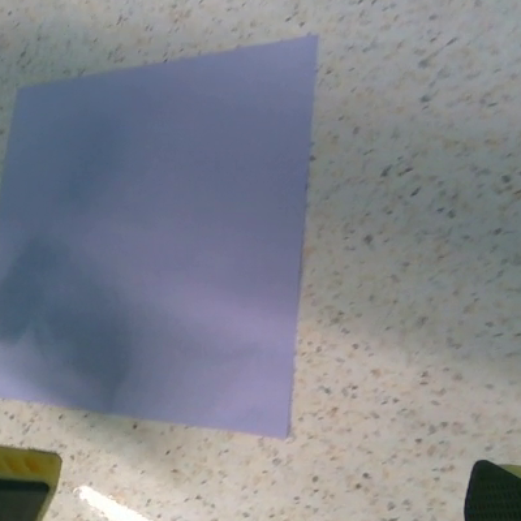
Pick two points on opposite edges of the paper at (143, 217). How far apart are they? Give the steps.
True size ≈ 19.3 cm
Edges: (128, 415), (156, 65)
Size in the image = √((156 − 128)² + (415 − 65)²) = 351 px
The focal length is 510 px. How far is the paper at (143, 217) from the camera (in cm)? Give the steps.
Distance = focal length × true size ÷ size in the image = 510 × 19.3 ÷ 351 = 28.0 cm
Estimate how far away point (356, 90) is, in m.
0.239
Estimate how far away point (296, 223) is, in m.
0.239
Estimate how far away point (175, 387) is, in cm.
24.9
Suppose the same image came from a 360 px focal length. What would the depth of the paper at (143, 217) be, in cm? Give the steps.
Distance = focal length × true size ÷ size in the image = 360 × 19.3 ÷ 351 = 19.8 cm
